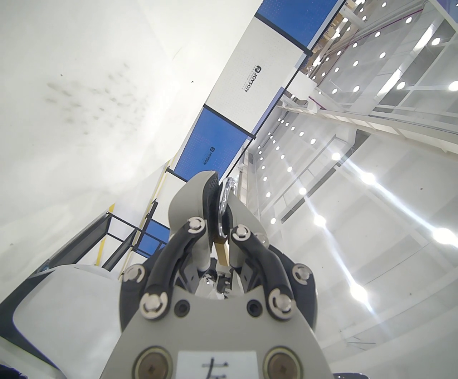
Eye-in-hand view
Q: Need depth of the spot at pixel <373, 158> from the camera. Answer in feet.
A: 24.0
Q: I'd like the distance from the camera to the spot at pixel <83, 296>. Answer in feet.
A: 1.1
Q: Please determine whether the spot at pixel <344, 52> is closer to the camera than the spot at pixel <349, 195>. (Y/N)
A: N
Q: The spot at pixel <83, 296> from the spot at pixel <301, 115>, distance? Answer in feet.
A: 38.6
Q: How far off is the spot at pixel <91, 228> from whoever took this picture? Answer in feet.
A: 6.0
